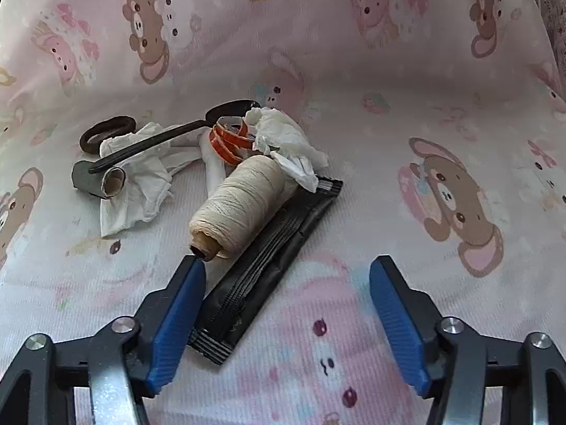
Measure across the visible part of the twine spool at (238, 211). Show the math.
True size ≈ 2.4 cm
Edges: (215, 190), (258, 228)
Apparent size = √((258 - 215)² + (228 - 190)²) = 57 px
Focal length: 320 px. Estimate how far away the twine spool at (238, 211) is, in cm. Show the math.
Distance = focal length · true size / apparent size = 320 · 2.4 / 57 = 13.5 cm
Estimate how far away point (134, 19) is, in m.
0.208
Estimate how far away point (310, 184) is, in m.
0.143
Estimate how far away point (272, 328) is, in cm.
11.1
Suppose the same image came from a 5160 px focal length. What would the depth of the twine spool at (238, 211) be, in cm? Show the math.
Distance = focal length · true size / apparent size = 5160 · 2.4 / 57 = 217.3 cm
